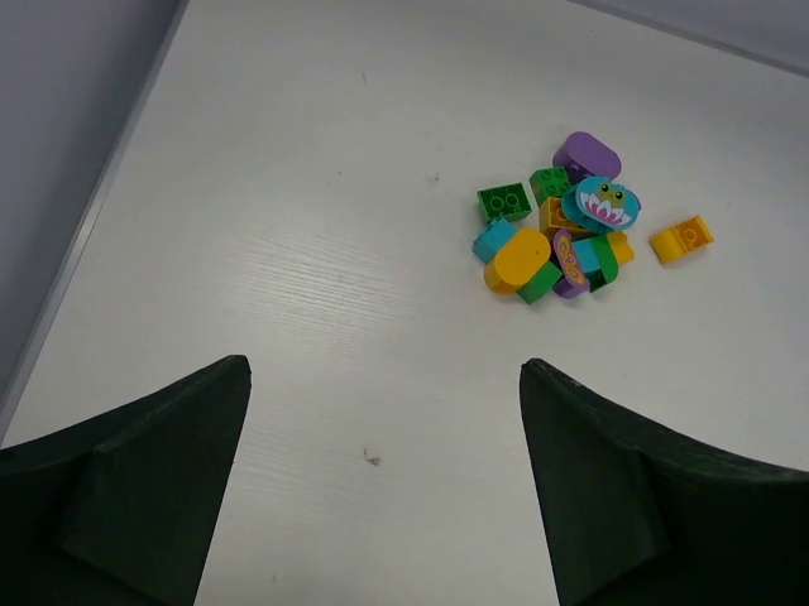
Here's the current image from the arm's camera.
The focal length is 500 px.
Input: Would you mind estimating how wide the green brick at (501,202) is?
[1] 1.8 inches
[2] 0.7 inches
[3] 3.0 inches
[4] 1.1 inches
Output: 1
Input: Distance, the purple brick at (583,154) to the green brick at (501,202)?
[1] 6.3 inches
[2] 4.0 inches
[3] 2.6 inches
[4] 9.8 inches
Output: 2
